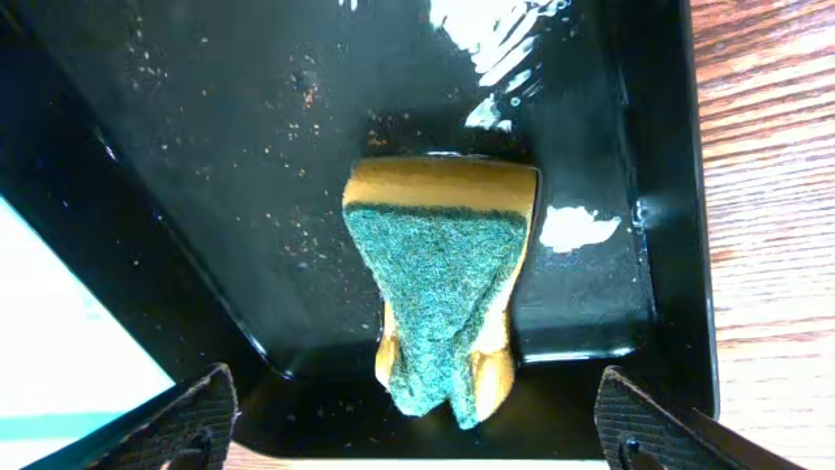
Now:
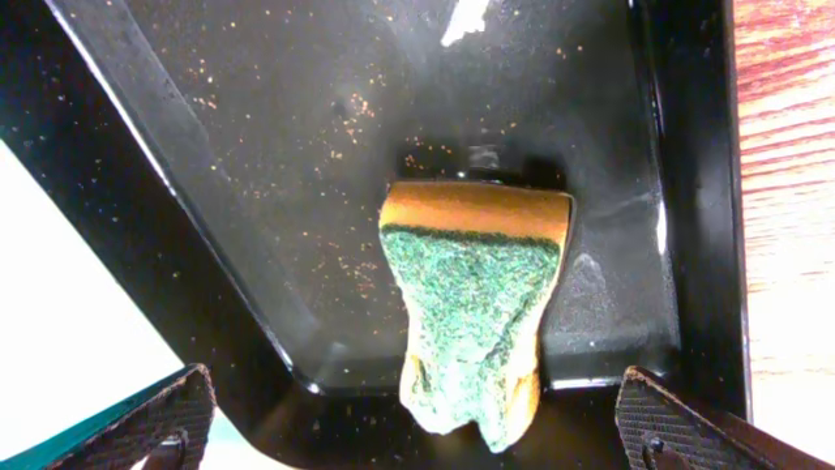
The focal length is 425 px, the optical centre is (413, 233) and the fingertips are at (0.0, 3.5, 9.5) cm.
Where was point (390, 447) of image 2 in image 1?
[366, 430]
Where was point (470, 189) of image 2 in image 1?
[435, 165]
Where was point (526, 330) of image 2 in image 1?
[496, 306]
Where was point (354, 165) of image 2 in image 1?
[316, 142]
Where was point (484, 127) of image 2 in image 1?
[450, 100]
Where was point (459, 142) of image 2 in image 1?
[425, 117]
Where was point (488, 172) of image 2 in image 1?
[454, 146]
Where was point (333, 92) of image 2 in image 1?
[294, 66]
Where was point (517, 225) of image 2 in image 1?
[482, 198]
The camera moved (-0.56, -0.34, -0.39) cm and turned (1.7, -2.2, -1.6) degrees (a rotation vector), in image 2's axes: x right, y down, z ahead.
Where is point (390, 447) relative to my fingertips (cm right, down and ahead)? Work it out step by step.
Same point in image 1: (366, 430)
Lens distortion: small
Without the rotation = (366, 430) rotated by (-1.7, 2.2, 1.6) degrees = (376, 444)
Shift in x = 376 - 390 = -14 px
Pixels from centre = 376 - 413 = -37 px
Depth = (focal length * move right - pixels from centre * move ahead) / shift = (425 * (-0.56) - (-37) * (-0.39)) / (-14) = (-238 - 14.43) / (-14) = -252.43 / (-14) = 18.0 cm
Right of the camera = (x - centre x) * depth / focal length = (390 - 413) * 18.0 / 425 = -1.0 cm
Down from the camera = (y - centre y) * depth / focal length = (447 - 233) * 18.0 / 425 = 9.1 cm
Offset = (right, down, depth) - fingertips = (-1.0, 9.1, 18.0) - (0.0, 3.5, 9.5) = (-1.0, 5.6, 8.5) cm
Would closing now pinch that exact spot? no
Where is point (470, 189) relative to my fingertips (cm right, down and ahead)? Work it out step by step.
Same point in image 1: (435, 165)
Lens distortion: small
Without the rotation = (435, 165) rotated by (-1.7, 2.2, 1.6) degrees = (453, 179)
Shift in x = 453 - 470 = -17 px
Pixels from centre = 453 - 413 = 40 px
Depth = (focal length * move right - pixels from centre * move ahead) / shift = (425 * (-0.56) - 40 * (-0.39)) / (-17) = (-238 - (-15.6)) / (-17) = -222.4 / (-17) = 13.1 cm
Right of the camera = (x - centre x) * depth / focal length = (470 - 413) * 13.1 / 425 = 1.8 cm
Down from the camera = (y - centre y) * depth / focal length = (189 - 233) * 13.1 / 425 = -1.4 cm
Offset = (right, down, depth) - fingertips = (1.8, -1.4, 13.1) - (0.0, 3.5, 9.5) = (1.8, -4.9, 3.6) cm
Would closing now pinch that exact spot? no
